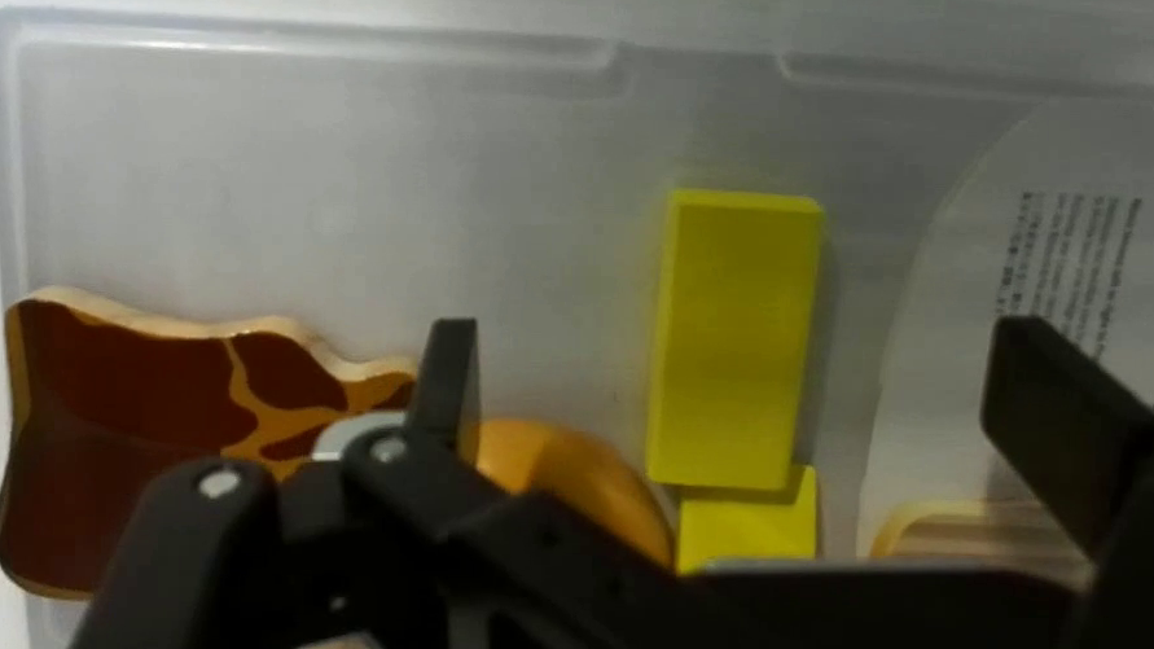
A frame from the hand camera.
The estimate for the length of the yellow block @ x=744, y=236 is 63 millimetres.
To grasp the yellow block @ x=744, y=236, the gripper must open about 30 millimetres.
